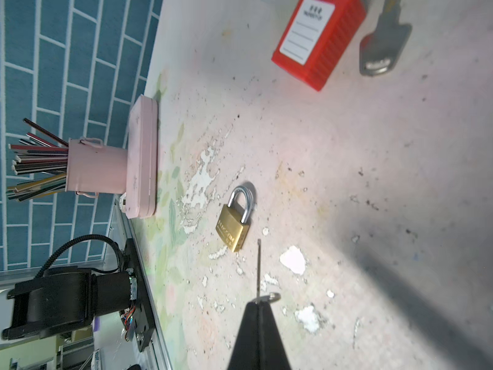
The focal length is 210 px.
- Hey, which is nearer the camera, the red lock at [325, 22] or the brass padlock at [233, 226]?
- The red lock
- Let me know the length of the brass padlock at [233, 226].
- 5.2 centimeters
